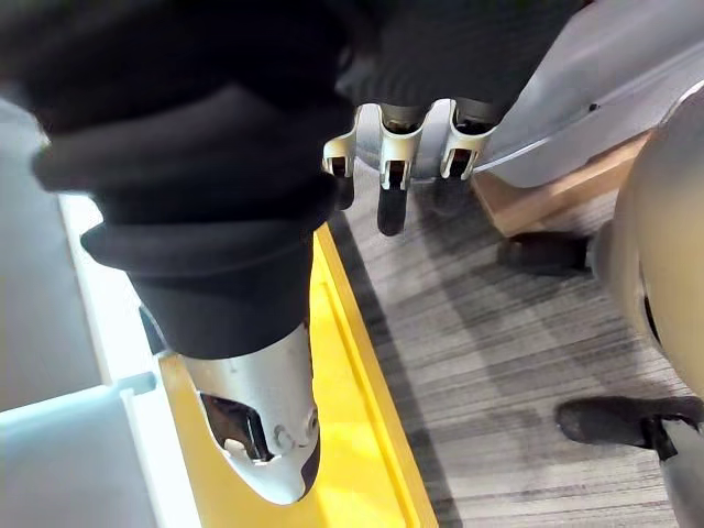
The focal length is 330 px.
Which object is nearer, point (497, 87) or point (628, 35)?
point (497, 87)

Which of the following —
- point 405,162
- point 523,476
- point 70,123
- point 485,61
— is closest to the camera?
point 70,123

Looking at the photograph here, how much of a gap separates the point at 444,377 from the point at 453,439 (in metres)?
0.11

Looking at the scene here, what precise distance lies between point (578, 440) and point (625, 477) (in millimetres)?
79

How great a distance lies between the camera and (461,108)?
10.1 centimetres

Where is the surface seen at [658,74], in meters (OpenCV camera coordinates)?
(0.168, -0.108, 0.176)

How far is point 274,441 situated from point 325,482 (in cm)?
50.4

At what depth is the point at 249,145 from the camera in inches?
1.72

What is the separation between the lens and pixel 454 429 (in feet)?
2.03

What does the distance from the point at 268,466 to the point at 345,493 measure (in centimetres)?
49.3

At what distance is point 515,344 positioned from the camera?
56.5cm

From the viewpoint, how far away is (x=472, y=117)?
10.6 cm

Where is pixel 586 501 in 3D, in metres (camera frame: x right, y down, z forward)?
(0.381, 0.353, 0.522)

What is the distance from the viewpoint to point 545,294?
0.54 m

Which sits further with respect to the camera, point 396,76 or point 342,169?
point 342,169

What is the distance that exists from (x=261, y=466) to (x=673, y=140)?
7.62 inches

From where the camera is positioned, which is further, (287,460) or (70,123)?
(287,460)

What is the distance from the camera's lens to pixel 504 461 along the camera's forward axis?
58.0 cm

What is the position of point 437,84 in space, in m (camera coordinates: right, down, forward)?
(0.019, -0.040, 0.070)

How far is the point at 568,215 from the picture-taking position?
0.52m

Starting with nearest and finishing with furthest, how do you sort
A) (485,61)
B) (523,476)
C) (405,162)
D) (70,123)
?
(70,123)
(485,61)
(405,162)
(523,476)

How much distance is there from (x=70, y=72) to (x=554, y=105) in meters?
0.22

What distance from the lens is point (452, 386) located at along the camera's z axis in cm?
61.9
